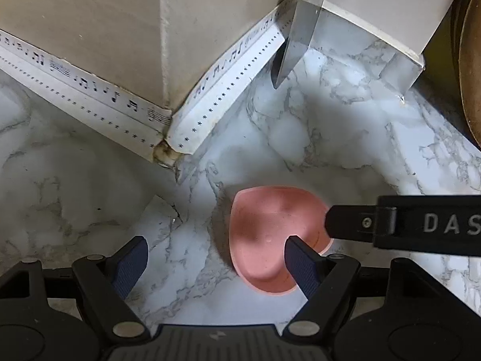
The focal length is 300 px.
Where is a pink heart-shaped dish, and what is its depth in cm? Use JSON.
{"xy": [266, 235], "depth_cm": 19.1}
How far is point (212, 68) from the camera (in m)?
0.18
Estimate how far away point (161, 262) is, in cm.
19.0
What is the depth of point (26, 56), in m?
0.19
